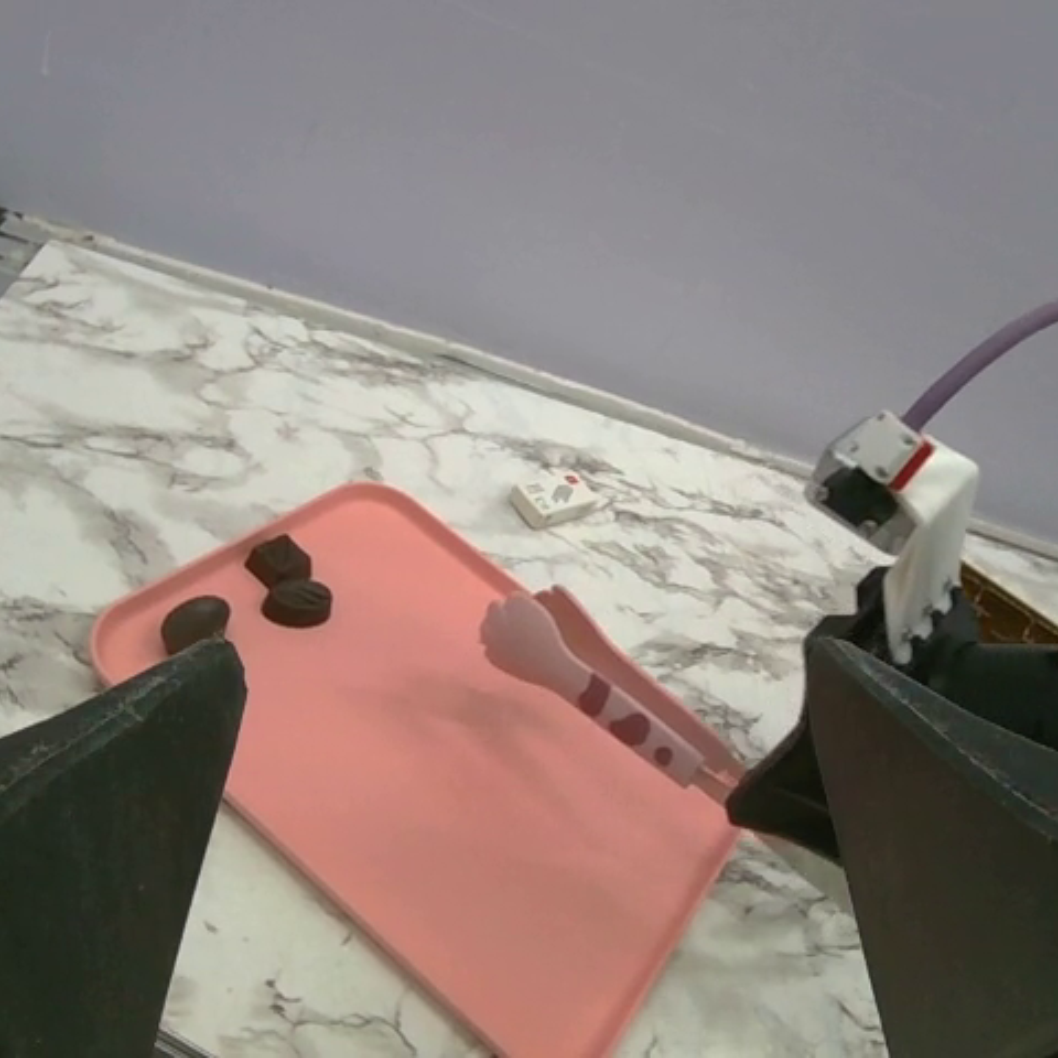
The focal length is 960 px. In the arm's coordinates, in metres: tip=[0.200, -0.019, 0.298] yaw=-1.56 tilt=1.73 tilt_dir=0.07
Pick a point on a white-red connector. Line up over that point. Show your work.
White-red connector: pixel (893, 474)
Spot straight below the gripper: below the image
Error right in the image ≈ 0.131 m
Error up in the image ≈ 0.144 m
Image right, in the arm's axes = (cos(yaw), sin(yaw)) = (cos(-1.56), sin(-1.56)) = (0.011, -1.000)
Image up, in the arm's axes = (-sin(yaw), cos(yaw)) = (1.000, 0.011)
Move = error right · image right + error up · image up = 0.131 · (0.011, -1.000) + 0.144 · (1.000, 0.011) = (0.145, -0.129) m
Target = tip + move = (0.200, -0.019) + (0.145, -0.129) = (0.345, -0.148) m
Distance to move = √(0.145² + (-0.129)²) = 0.194 m
Already lined up (within 0.02 m)? 0.194 ≥ 0.02, so no
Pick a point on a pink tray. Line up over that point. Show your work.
Pink tray: pixel (375, 816)
Spot straight below the gripper: below the image
Error right in the image ≈ 0.027 m
Error up in the image ≈ 0.157 m
Image right, in the arm's axes = (cos(yaw), sin(yaw)) = (cos(-1.56), sin(-1.56)) = (0.011, -1.000)
Image up, in the arm's axes = (-sin(yaw), cos(yaw)) = (1.000, 0.011)
Move = error right · image right + error up · image up = 0.027 · (0.011, -1.000) + 0.157 · (1.000, 0.011) = (0.157, -0.025) m
Target = tip + move = (0.200, -0.019) + (0.157, -0.025) = (0.357, -0.044) m
Distance to move = √(0.157² + (-0.025)²) = 0.159 m
Already lined up (within 0.02 m)? 0.159 ≥ 0.02, so no
